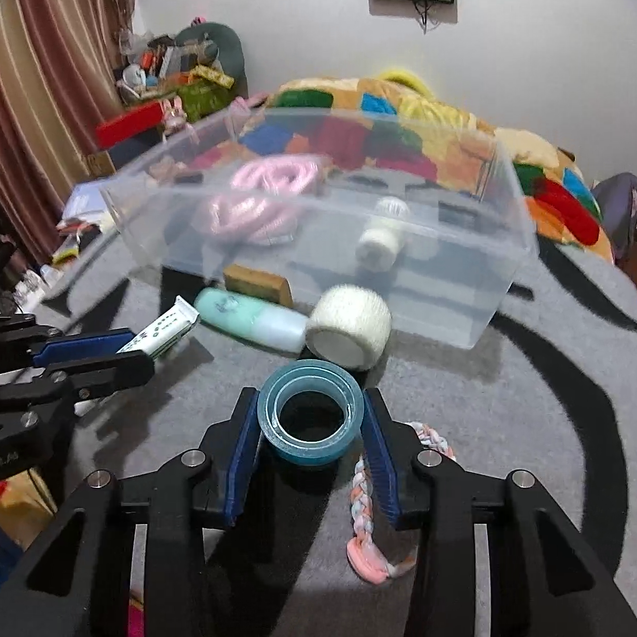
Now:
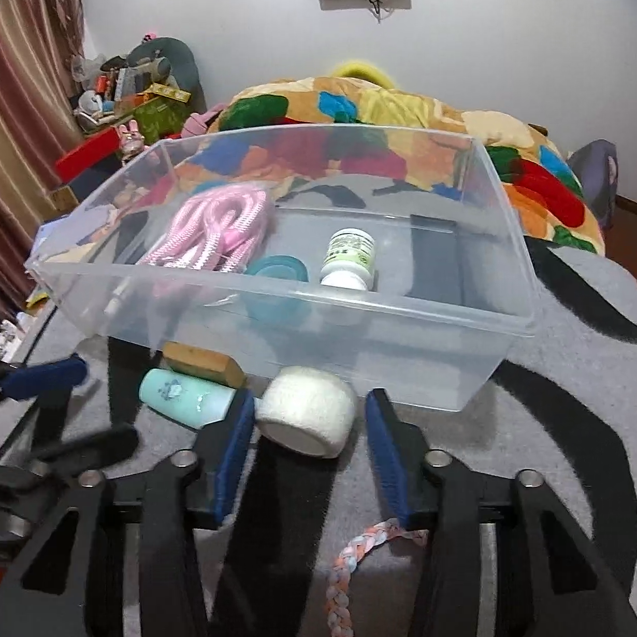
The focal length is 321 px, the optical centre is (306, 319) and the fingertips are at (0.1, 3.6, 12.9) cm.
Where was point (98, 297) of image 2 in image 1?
[161, 228]
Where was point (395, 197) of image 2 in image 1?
[425, 191]
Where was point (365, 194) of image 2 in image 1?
[399, 187]
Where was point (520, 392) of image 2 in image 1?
[521, 344]
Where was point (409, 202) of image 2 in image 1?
[438, 195]
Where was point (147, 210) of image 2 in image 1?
[201, 172]
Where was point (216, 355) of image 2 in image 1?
[273, 276]
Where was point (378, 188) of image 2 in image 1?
[411, 184]
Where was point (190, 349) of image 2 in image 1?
[250, 271]
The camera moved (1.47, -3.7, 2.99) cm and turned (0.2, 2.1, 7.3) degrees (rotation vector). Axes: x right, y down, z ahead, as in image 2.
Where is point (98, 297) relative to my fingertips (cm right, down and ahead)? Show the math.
Same point in image 1: (161, 228)
Lens distortion: too large to triangulate
Depth by eye ≈ 14.1 cm
Right of the camera ≈ -10.8 cm
Down from the camera ≈ -1.1 cm
Offset = (right, down, depth) - fingertips = (-10.8, -1.1, 14.1) - (0.1, 3.6, 12.9) = (-10.9, -4.7, 1.2) cm
Between the fingers? no
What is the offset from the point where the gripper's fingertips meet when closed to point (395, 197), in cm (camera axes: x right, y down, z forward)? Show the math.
Same point in image 1: (425, 191)
Lens distortion: too large to triangulate
Depth by eye ≈ 21.8 cm
Right of the camera ≈ 6.6 cm
Down from the camera ≈ -9.0 cm
Offset = (right, down, depth) - fingertips = (6.6, -9.0, 21.8) - (0.1, 3.6, 12.9) = (6.5, -12.6, 8.9) cm
Between the fingers? no
